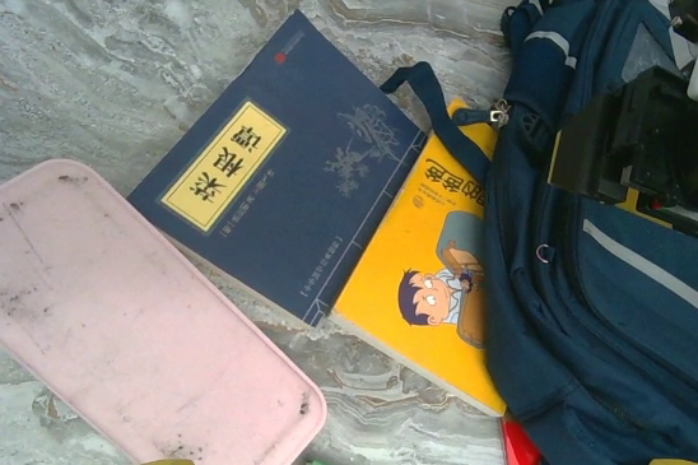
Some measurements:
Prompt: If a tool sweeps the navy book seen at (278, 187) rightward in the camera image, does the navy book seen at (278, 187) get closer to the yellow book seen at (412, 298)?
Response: Yes.

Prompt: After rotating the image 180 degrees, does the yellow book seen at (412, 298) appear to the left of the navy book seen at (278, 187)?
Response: Yes.

